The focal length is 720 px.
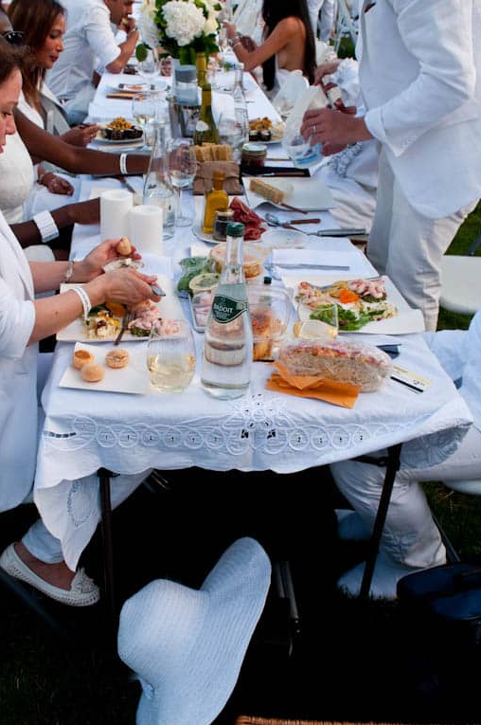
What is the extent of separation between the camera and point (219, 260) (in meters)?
1.99

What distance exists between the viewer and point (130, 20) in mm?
6768

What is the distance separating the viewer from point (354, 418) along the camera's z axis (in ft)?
4.98

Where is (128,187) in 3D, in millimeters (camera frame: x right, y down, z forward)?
(-446, -696, 2821)

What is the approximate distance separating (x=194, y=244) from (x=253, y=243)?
0.18 meters

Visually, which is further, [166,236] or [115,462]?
[166,236]

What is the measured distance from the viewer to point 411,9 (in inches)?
89.7

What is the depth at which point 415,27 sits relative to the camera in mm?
2302

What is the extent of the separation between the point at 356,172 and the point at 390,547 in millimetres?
1895

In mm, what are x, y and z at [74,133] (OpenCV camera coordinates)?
(-785, -1082, 3335)

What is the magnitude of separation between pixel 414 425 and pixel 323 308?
1.25ft

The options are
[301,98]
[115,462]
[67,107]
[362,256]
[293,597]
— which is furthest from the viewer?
[67,107]

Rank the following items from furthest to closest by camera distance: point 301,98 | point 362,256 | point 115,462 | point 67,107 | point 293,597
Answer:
point 67,107, point 301,98, point 362,256, point 293,597, point 115,462

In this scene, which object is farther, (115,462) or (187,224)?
(187,224)

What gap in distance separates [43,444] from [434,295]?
76.0 inches

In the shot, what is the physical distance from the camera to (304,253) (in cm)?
219

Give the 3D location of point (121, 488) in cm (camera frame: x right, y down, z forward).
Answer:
(-31, 32, 188)

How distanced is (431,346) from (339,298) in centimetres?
61

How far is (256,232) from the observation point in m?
2.28

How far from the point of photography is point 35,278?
2.10 m

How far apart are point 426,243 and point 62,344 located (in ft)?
5.25

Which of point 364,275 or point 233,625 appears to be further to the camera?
point 364,275

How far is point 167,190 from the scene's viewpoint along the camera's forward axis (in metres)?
2.33
